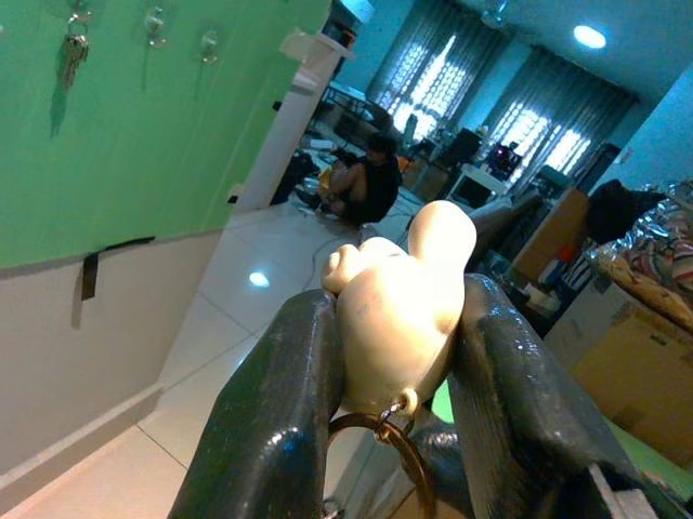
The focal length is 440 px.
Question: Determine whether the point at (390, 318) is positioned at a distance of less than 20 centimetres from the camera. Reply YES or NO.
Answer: YES

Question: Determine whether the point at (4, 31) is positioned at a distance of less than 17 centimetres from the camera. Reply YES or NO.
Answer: NO

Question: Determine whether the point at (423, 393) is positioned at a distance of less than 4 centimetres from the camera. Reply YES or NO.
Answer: NO

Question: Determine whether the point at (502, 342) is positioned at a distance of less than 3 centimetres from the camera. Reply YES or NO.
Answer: NO

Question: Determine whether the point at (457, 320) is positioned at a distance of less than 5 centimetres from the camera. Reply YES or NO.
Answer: NO

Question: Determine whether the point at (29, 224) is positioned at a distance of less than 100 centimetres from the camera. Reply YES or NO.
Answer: YES

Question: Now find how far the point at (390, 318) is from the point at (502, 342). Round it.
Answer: 2 centimetres

